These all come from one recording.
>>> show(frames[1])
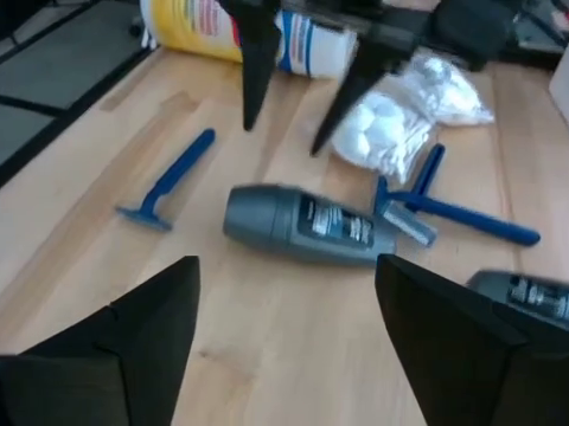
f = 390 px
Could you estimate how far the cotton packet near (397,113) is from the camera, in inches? The depth is 12.8 in.
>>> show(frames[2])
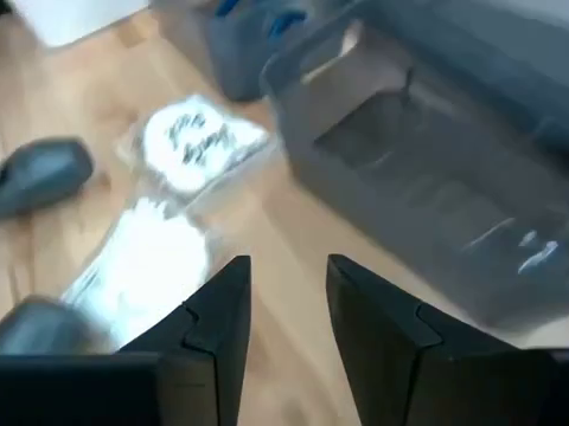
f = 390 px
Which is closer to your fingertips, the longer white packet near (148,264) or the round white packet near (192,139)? The longer white packet, it's closer.
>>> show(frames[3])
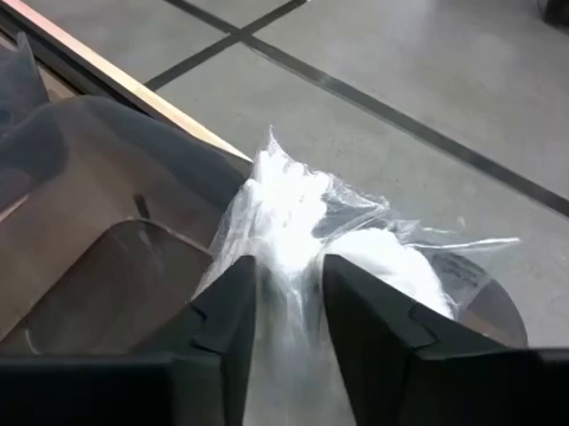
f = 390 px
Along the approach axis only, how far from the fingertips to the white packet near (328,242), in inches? Around 0.3 in forward.
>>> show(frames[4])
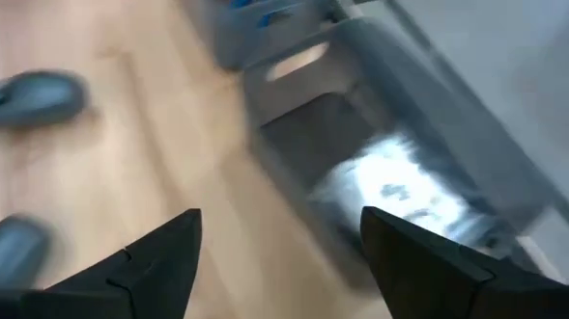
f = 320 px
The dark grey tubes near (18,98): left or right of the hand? Pretty sure it's left.
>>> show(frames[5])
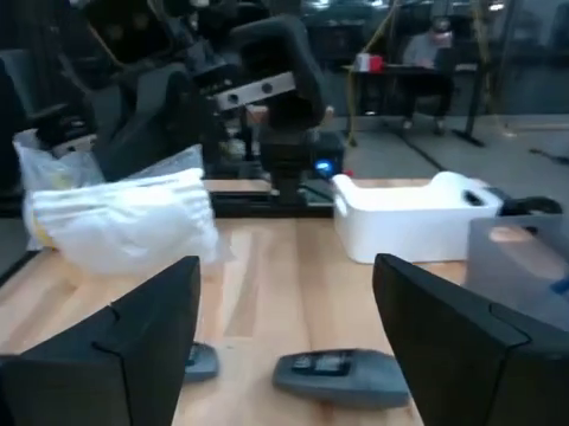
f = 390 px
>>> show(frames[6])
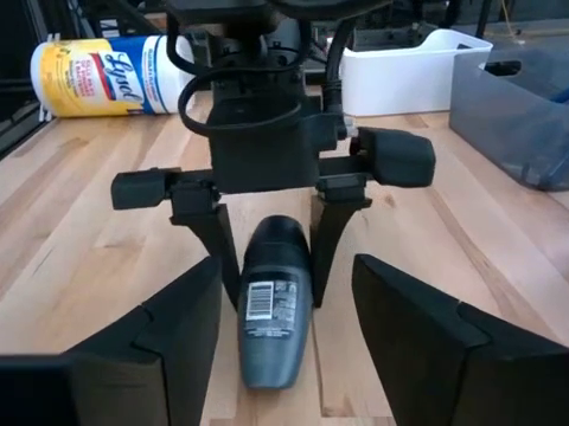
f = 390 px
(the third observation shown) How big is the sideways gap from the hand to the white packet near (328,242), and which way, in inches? About 0.4 in to the right.
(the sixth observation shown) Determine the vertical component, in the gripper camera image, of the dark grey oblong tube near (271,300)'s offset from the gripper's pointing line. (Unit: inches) 2.8 in down in the wrist view.
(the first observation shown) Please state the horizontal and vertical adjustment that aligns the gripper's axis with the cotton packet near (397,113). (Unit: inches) Shift it 4.2 in to the right and 0.7 in up.
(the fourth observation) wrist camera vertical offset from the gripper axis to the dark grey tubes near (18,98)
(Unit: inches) Just 0.9 in up.
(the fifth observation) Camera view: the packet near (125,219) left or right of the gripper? I'm going with left.
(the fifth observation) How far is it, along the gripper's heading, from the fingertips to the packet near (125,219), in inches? I'd say 2.1 in.
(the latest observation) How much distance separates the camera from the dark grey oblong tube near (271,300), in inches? That's 8.7 in.
